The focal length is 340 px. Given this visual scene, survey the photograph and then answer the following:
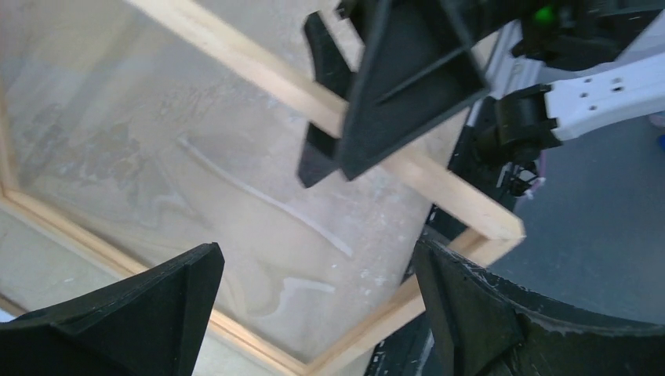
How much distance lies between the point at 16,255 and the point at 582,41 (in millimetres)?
584

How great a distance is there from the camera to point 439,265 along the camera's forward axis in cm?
12.5

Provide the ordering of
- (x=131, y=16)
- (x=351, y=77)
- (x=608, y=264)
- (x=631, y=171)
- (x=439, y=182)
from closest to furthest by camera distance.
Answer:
(x=439, y=182) < (x=351, y=77) < (x=131, y=16) < (x=608, y=264) < (x=631, y=171)

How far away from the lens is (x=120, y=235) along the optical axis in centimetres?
41.2

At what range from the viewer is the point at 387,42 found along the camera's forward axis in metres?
0.152

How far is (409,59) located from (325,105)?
4.8cm

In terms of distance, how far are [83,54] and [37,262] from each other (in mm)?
276

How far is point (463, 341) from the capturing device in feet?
0.339

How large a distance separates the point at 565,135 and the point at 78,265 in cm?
60.2

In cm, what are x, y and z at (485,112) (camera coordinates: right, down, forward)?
(24.5, -13.1, 55.8)

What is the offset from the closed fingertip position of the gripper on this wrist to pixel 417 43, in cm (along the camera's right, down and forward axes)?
(4.5, -9.4, 0.8)

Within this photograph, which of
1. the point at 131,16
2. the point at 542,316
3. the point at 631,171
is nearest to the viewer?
the point at 542,316

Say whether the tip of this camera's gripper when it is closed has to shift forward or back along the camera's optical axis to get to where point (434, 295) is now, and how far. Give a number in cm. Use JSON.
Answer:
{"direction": "back", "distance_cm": 1.9}

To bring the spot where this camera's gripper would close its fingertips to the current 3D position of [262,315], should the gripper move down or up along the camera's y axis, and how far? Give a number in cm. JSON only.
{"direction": "down", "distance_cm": 13.3}

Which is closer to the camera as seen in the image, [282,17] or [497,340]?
[497,340]

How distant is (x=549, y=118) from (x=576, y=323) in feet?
1.380

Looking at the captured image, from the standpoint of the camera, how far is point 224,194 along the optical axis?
17.79 inches

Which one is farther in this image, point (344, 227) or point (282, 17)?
point (282, 17)

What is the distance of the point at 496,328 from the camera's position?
0.082 metres

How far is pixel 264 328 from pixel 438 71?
0.380 metres

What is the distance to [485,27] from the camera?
207mm

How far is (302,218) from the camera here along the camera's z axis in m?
0.468

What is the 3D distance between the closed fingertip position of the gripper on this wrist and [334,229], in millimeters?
328

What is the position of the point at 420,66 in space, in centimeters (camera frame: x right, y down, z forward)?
(3.9, -5.8, 15.7)

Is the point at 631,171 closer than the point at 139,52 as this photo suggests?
No

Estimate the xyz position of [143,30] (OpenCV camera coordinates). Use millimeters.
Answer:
(-278, -231, 477)

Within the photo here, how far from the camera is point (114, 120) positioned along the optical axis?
0.440 meters
